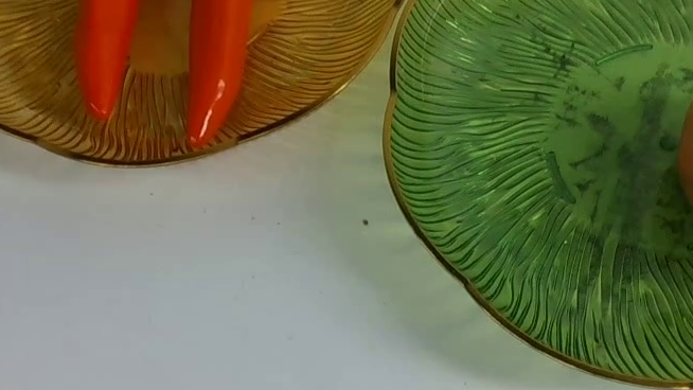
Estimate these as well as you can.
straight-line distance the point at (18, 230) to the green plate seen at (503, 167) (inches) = 9
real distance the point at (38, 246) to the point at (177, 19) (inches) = 5
